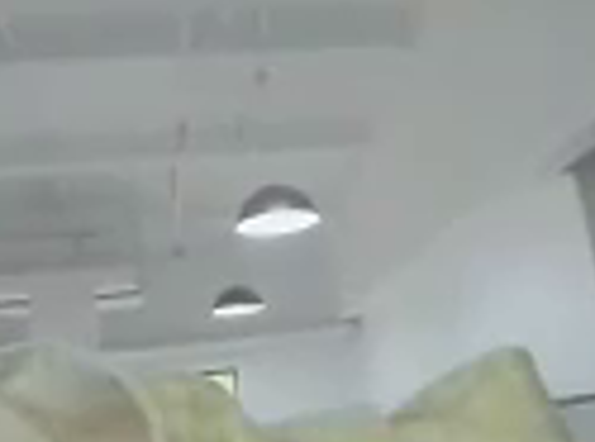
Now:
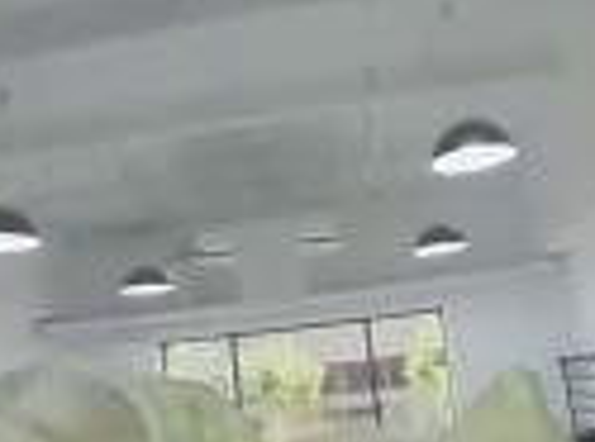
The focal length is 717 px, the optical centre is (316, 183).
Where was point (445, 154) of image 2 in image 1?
[249, 217]
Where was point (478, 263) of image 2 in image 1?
[274, 325]
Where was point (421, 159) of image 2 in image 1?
[225, 220]
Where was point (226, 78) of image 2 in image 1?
[33, 124]
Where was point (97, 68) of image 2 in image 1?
out of view
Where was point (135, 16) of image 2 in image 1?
out of view
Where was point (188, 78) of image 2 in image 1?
out of view
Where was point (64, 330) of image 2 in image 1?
out of view
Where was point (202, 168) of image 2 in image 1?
[0, 215]
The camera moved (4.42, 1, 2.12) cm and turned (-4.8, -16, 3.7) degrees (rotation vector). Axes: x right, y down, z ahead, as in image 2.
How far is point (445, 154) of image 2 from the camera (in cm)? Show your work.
Match in image 1: (249, 217)
Lens distortion: small
Without the rotation = (249, 217) rotated by (4.8, 16, -3.7) degrees = (451, 154)
Disparity in x = 451 − 445 = 6 px, too small to triangulate
Depth ≈ 420.7 cm
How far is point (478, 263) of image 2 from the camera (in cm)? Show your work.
Match in image 1: (274, 325)
Lens distortion: small
Without the rotation = (274, 325) rotated by (4.8, 16, -3.7) degrees = (484, 262)
Disparity in x = 484 − 478 = 6 px, too small to triangulate
Depth ≈ 715.4 cm
